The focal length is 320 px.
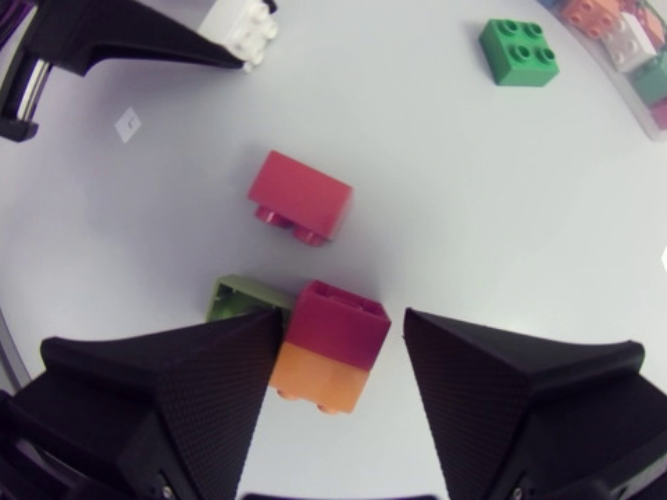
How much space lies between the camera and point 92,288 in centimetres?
14.3

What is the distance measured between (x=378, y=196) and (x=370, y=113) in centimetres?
3.9

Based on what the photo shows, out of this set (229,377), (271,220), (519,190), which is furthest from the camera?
(519,190)

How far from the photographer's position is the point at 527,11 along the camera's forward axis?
0.411ft

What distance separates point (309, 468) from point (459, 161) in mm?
168

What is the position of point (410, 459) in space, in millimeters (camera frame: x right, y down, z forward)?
(37, 107, 131)

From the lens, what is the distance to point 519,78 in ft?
0.388

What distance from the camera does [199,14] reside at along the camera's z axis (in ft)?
0.456

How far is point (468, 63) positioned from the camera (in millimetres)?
129

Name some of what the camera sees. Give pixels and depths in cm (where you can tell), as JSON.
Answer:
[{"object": "light green brick", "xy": [242, 295]}, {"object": "red brick", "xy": [299, 197], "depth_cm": 10.3}]

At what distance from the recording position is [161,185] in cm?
13.9

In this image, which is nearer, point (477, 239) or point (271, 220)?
point (271, 220)

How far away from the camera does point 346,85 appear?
13.3 centimetres

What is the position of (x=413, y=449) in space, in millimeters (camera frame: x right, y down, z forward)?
(38, 100, 131)

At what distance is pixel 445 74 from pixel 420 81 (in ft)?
0.047

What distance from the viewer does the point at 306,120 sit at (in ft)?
0.441

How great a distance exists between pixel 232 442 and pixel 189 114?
14.5 cm

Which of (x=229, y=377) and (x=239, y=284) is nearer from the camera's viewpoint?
(x=229, y=377)
